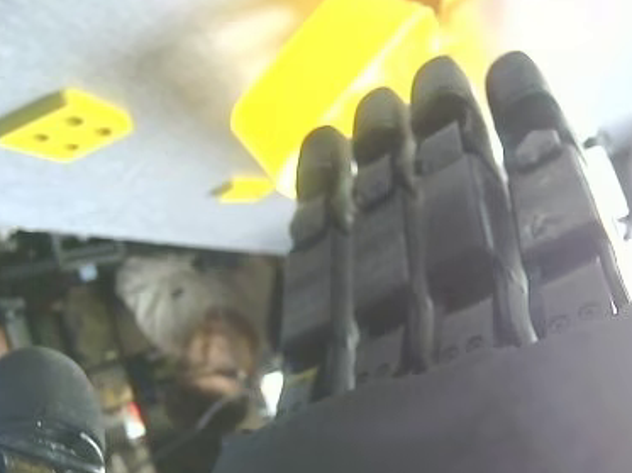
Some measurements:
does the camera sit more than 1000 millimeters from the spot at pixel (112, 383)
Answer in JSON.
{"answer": true}
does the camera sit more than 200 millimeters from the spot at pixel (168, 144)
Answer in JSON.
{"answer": true}
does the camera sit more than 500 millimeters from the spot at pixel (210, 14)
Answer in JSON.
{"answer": false}
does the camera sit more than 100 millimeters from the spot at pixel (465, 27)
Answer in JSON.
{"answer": true}
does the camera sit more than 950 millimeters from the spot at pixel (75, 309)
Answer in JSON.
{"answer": true}
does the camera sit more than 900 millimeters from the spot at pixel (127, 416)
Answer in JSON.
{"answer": true}
